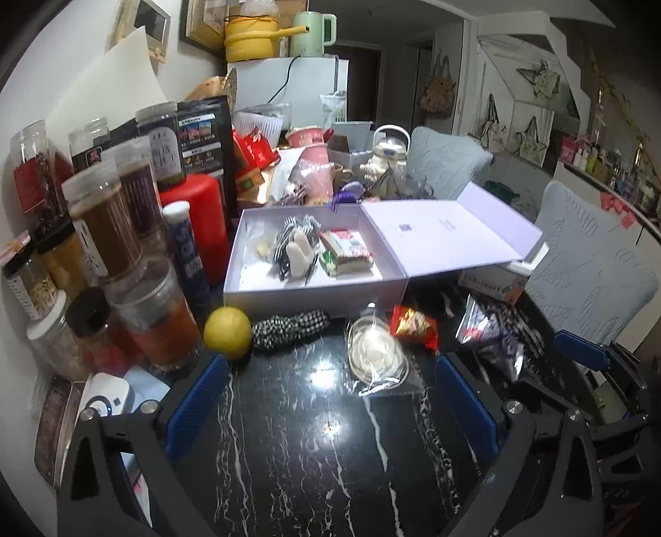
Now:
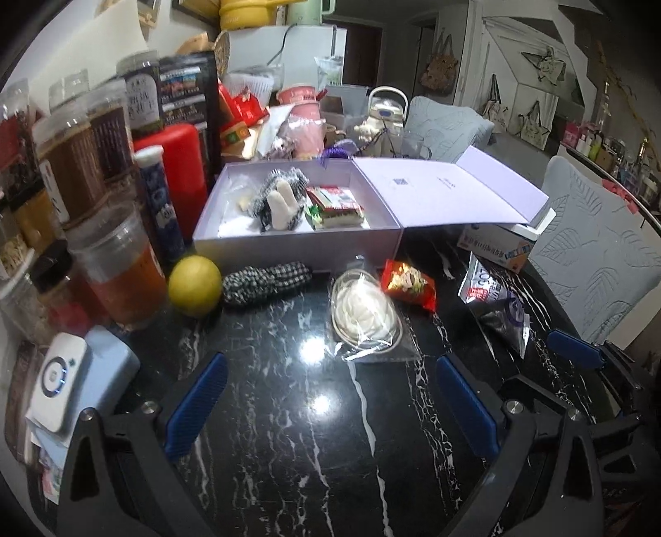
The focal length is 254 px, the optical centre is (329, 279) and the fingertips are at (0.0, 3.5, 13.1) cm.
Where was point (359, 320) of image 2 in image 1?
[372, 361]
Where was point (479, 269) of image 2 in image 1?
[475, 311]
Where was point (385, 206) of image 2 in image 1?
[391, 255]
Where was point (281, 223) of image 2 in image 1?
[299, 271]
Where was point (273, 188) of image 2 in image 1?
[290, 239]
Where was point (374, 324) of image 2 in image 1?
[384, 364]
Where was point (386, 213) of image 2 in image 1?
[392, 261]
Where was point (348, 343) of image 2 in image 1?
[363, 380]
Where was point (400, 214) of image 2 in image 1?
[405, 263]
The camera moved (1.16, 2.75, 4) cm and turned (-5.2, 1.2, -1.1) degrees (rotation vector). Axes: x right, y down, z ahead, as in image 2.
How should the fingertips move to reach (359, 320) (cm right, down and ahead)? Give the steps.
Same point in image 1: (372, 361)
Lens distortion: too large to triangulate
Depth ≈ 22.5 cm
Right of the camera = (x − centre x) × depth / focal length = (359 − 329) × 22.5 / 254 = 2.7 cm
Down from the camera = (y − centre y) × depth / focal length = (320 − 279) × 22.5 / 254 = 3.6 cm
Offset = (right, down, depth) − fingertips = (2.7, 3.6, 22.5) − (0.0, 3.5, 13.1) = (2.7, 0.1, 9.4) cm
Would closing now pinch that exact spot? no
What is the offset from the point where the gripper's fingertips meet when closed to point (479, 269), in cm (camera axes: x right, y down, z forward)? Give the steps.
Same point in image 1: (475, 311)
Lens distortion: too large to triangulate
Depth ≈ 23.4 cm
Right of the camera ≈ 15.8 cm
Down from the camera ≈ -1.0 cm
Offset = (right, down, depth) − fingertips = (15.8, -1.0, 23.4) − (0.0, 3.5, 13.1) = (15.8, -4.5, 10.3) cm
Would closing now pinch that exact spot? no
